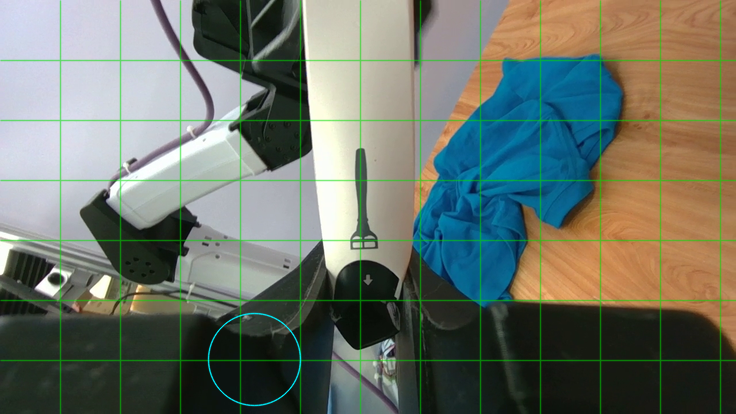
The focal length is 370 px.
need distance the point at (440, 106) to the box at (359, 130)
69.7 cm
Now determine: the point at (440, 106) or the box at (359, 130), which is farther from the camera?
The point at (440, 106)
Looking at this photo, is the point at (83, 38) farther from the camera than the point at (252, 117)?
Yes
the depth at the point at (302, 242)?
84.4 cm
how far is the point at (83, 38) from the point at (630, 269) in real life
84.1 cm
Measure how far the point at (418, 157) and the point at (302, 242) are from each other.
32.0 cm
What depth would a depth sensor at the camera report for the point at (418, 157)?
78.6 cm
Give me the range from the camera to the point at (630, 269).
29.7 cm
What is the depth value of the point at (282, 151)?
34.0 cm
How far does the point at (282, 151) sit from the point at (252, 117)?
3.9 cm
